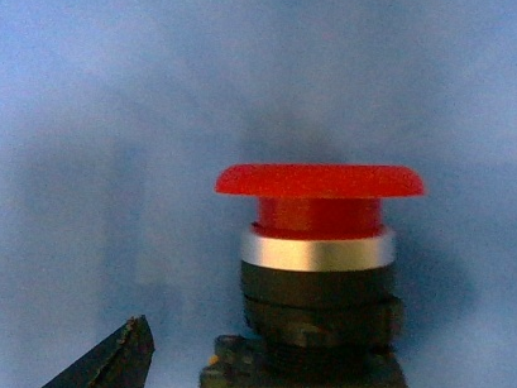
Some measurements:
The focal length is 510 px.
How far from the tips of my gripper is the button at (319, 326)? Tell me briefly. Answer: Something like 0.012 m.
